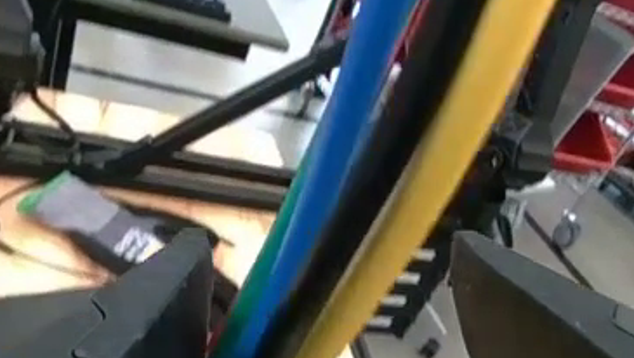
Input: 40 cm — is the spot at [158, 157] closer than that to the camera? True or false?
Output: false
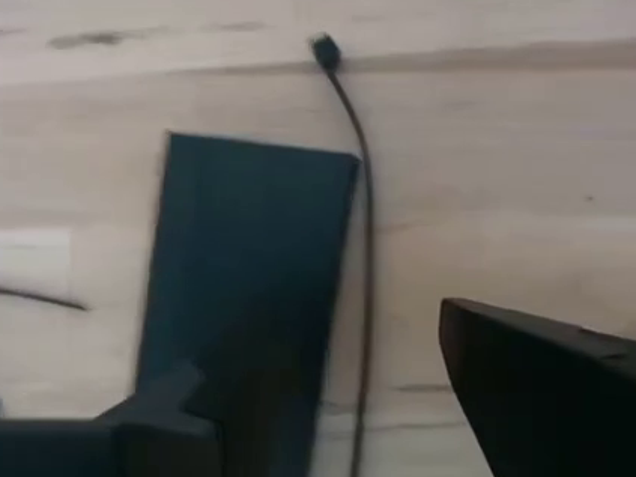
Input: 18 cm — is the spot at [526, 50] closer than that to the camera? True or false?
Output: true
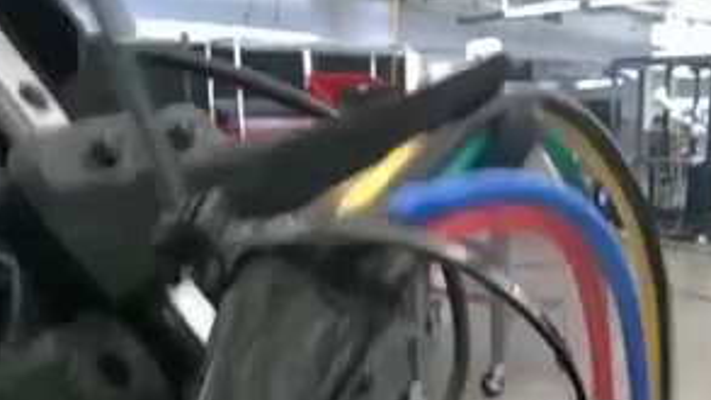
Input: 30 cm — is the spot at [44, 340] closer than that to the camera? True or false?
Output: true
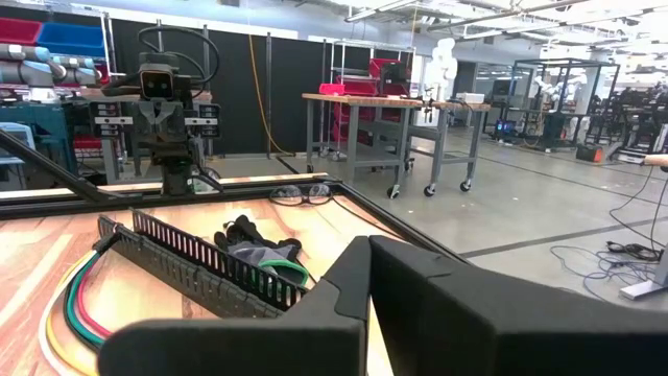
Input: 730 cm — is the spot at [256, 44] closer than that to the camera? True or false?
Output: true
